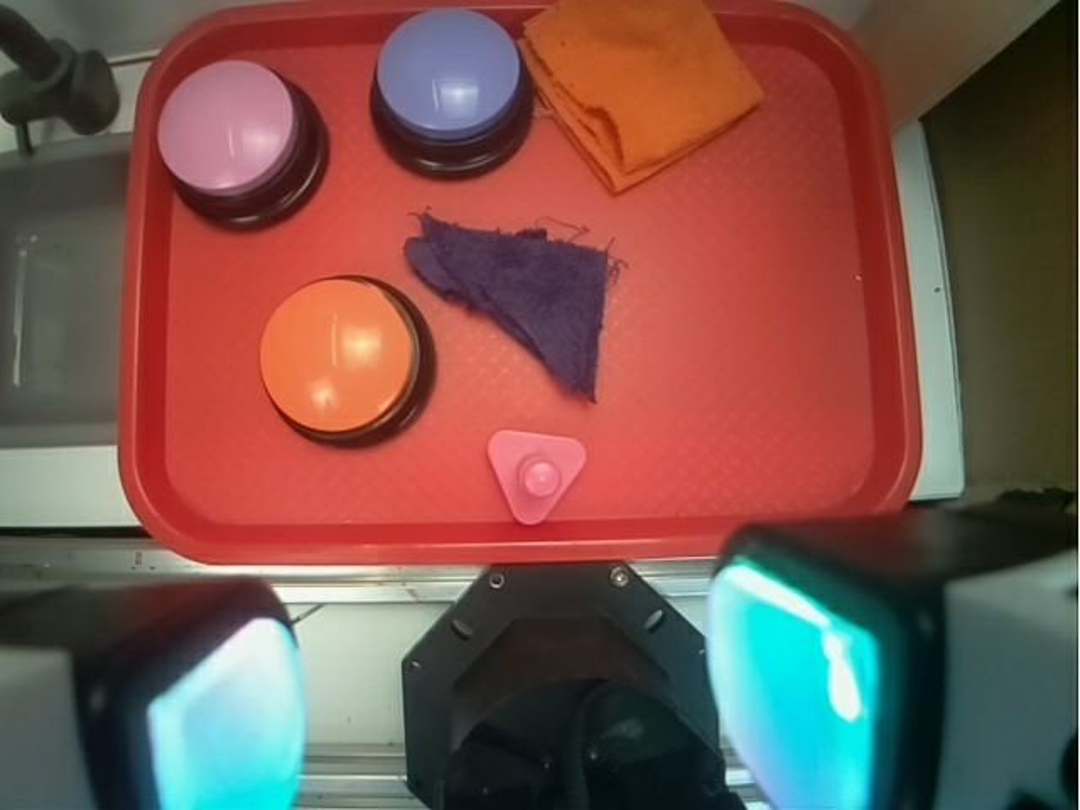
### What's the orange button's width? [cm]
7.6 centimeters

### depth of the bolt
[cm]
27.0 centimeters

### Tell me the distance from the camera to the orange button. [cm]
25.1 centimeters

